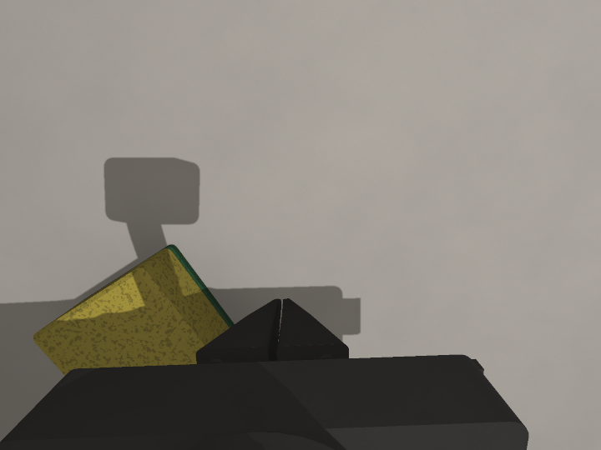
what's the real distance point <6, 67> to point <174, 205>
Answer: 10.1 centimetres
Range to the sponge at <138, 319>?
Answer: 15.0 centimetres
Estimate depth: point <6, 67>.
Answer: 16.1 centimetres
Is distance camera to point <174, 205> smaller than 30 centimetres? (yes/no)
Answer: Yes
